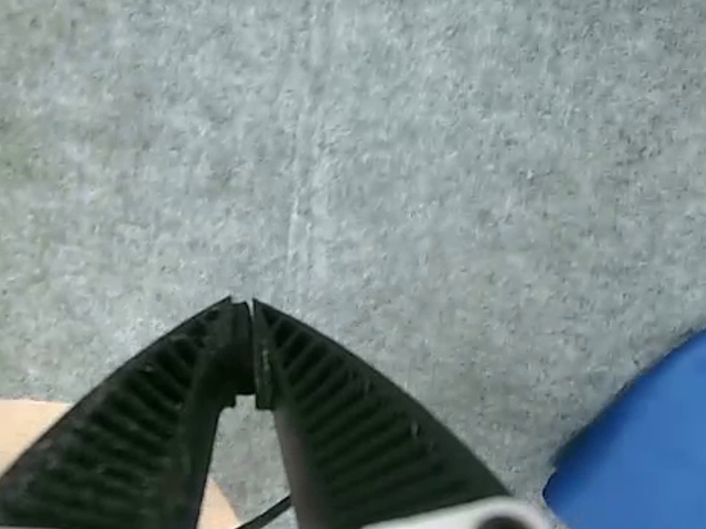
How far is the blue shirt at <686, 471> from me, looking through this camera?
0.295 m

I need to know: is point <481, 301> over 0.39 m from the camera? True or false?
False

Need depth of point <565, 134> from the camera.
0.258 m

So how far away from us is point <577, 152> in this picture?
0.261 m

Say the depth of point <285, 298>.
0.264 m

